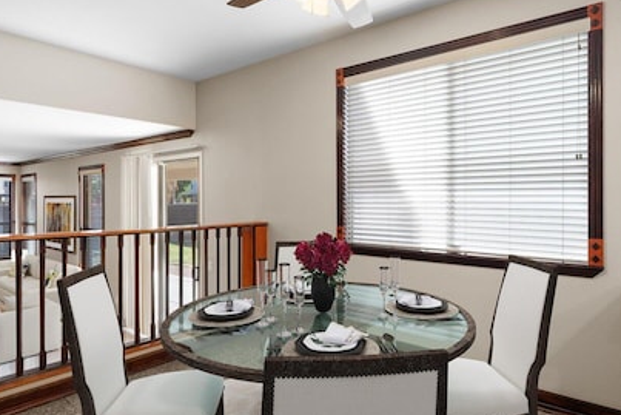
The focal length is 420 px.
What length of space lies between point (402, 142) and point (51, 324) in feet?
12.5

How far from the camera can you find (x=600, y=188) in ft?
7.42

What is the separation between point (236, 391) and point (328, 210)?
158cm

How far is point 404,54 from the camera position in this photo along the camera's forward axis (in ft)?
10.1

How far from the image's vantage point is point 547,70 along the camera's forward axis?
246 centimetres

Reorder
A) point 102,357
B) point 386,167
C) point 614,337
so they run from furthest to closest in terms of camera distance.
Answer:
point 386,167, point 614,337, point 102,357

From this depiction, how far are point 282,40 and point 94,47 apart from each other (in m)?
1.61

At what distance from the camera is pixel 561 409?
240 centimetres

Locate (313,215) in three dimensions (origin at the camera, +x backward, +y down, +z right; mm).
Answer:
(-3721, 70, 37)

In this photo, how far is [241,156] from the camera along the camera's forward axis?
4.38m

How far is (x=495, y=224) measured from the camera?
8.82ft

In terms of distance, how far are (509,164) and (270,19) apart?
6.60 feet

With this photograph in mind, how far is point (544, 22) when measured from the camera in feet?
8.00

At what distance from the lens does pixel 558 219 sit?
243cm

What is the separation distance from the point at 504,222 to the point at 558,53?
1.05 meters

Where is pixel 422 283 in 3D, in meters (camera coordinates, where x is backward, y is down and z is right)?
(-3.00, 0.55, 0.82)

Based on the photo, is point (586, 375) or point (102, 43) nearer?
point (586, 375)

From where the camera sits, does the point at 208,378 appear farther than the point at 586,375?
No

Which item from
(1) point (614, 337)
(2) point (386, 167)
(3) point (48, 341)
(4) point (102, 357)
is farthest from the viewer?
(3) point (48, 341)

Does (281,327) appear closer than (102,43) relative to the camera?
Yes

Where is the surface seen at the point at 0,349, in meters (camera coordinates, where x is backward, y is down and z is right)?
(-4.11, 1.36, -2.97)

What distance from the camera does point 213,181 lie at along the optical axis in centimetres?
470

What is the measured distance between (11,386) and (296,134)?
2732 mm
